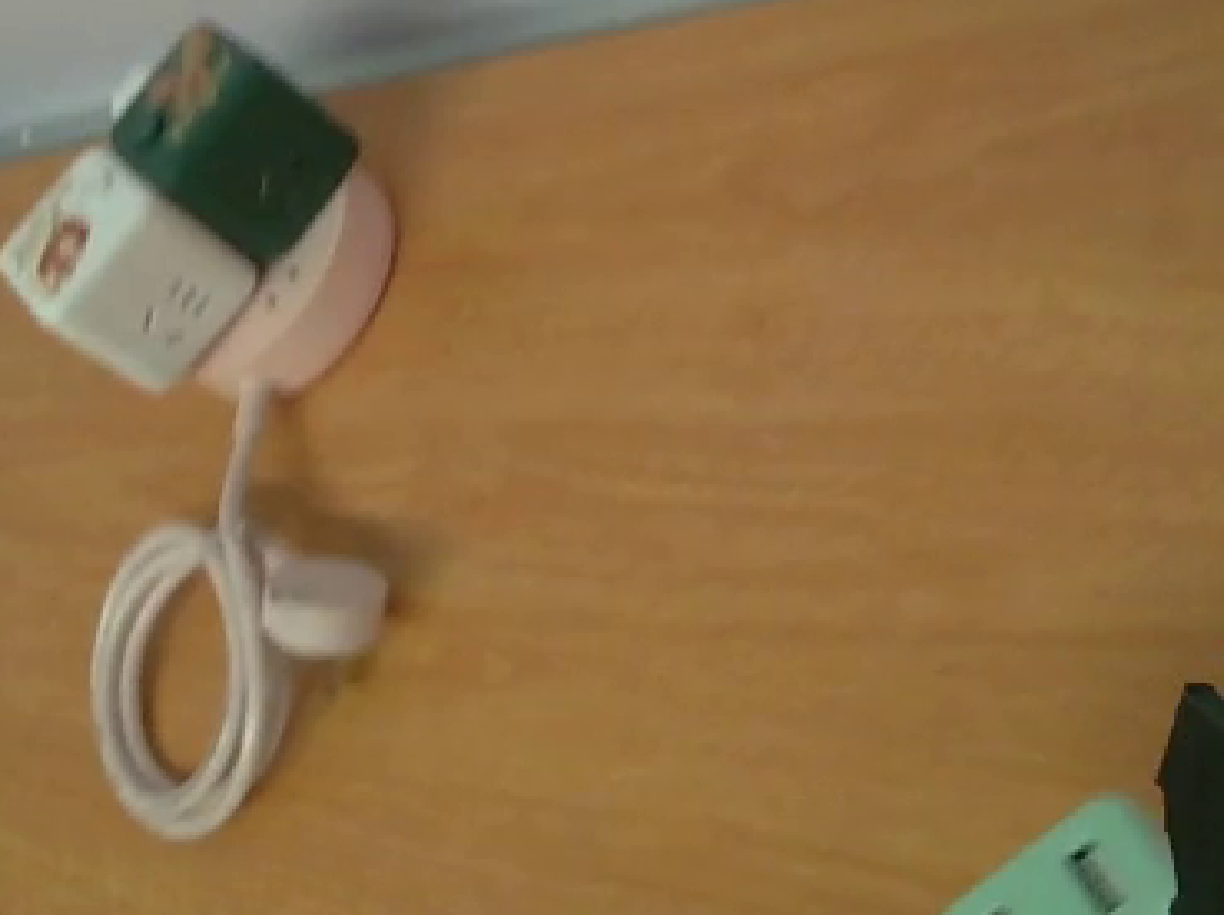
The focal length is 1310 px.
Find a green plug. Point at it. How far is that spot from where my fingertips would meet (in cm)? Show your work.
Where the fingertips would meet: pixel (563, 767), depth ≈ 9.5 cm
Green plug: pixel (220, 130), depth ≈ 42.5 cm
Forward = object depth − fingertip depth = 42.5 − 9.5 = 33.0 cm
Right of the fingertips ≈ -10.9 cm
Down from the fingertips ≈ -9.1 cm
Distance = √(forward² + right² + down²) = √(33.0² + (-10.9)² + (-9.1)²) = 35.9 cm
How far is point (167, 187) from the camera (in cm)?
42.3
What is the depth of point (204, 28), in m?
0.45
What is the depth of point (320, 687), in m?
0.41
